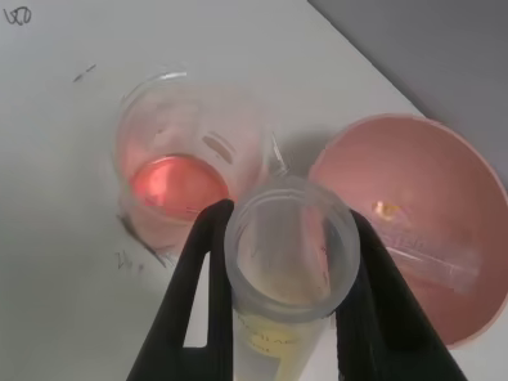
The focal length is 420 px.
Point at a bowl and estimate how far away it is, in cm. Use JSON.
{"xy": [404, 169], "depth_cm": 30.6}
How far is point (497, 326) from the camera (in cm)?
34.1
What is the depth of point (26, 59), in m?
0.294
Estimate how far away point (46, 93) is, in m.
0.293
